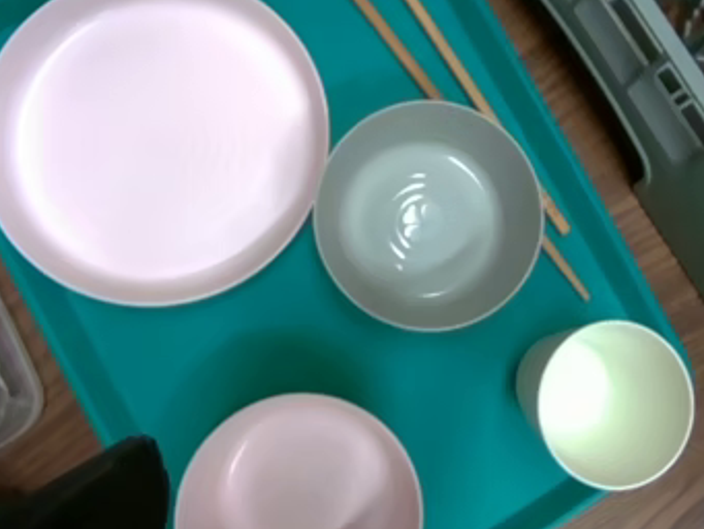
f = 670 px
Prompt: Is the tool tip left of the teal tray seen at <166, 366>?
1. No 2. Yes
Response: 1

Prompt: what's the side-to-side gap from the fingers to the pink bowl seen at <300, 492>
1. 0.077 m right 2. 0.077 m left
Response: 2

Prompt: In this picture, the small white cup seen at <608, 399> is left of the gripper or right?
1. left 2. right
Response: 2

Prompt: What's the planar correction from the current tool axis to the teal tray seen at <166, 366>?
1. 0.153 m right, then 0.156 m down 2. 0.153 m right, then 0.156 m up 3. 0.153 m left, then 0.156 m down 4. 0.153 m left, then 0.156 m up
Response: 3

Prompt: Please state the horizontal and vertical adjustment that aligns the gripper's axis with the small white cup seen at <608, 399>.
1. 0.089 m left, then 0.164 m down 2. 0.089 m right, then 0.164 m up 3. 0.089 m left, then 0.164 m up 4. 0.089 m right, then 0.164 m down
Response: 4

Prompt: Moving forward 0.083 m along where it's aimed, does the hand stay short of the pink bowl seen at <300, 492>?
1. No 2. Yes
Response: 2

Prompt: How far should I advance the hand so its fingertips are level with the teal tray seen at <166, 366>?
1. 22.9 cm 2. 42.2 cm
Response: 1

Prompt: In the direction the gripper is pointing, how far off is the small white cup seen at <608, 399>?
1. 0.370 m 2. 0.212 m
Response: 2

